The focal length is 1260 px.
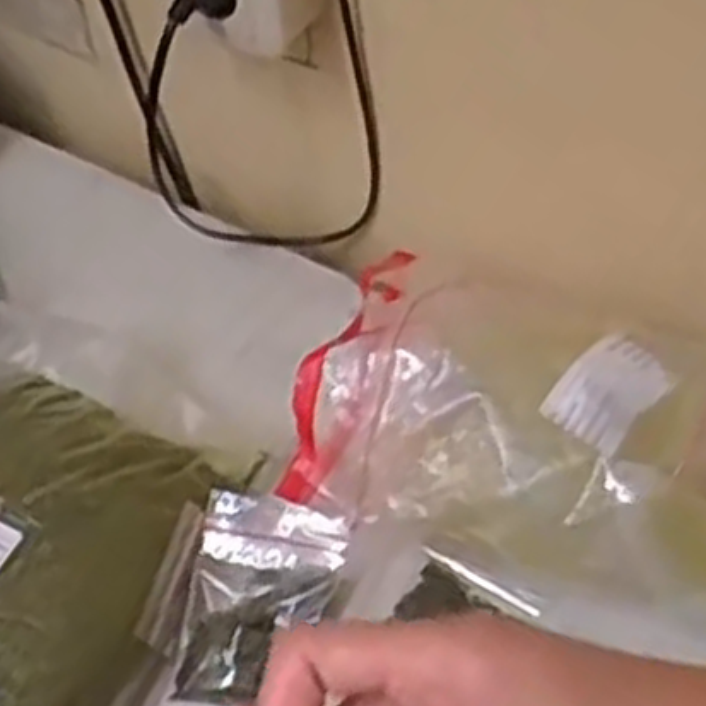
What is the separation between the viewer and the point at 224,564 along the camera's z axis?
0.600 m

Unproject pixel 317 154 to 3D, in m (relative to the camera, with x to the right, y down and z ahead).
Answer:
(-0.021, -0.116, 0.753)

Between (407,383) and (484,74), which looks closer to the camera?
(407,383)

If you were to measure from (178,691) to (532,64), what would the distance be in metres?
0.354

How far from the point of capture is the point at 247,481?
65.0 centimetres

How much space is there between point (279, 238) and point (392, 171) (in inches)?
4.03

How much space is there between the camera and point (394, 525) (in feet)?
2.004

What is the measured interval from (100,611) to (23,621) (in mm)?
35

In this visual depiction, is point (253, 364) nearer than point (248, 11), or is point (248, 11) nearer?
point (248, 11)

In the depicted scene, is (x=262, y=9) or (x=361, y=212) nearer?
(x=262, y=9)

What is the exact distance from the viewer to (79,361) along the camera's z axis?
67.7 cm

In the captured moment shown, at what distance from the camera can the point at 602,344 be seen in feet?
1.913

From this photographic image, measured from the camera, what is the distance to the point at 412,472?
599 mm

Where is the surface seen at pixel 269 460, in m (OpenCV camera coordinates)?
(-0.044, 0.056, 0.659)

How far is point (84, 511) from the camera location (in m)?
0.593

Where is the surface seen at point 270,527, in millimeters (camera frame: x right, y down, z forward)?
(-39, 83, 601)

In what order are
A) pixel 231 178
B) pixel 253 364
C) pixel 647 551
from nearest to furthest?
1. pixel 647 551
2. pixel 253 364
3. pixel 231 178

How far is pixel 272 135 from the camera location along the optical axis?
760 mm

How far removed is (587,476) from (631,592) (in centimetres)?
6.2

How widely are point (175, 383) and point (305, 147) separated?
0.166m

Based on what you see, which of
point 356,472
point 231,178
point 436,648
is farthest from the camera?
point 231,178

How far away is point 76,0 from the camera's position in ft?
2.597

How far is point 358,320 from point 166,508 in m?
0.130
